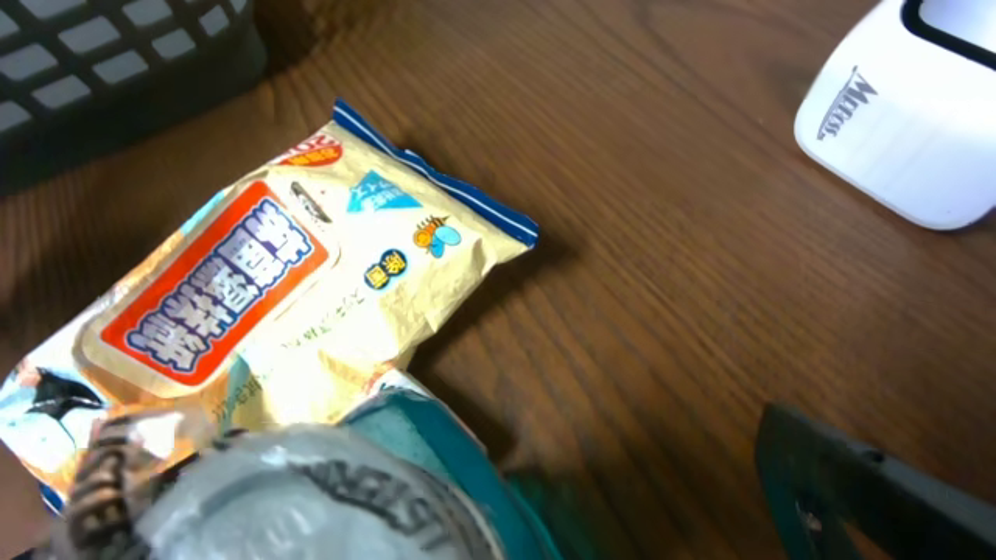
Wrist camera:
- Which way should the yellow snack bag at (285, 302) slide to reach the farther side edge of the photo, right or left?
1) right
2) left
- 1
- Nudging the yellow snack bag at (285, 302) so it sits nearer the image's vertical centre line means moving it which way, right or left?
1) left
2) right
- 2
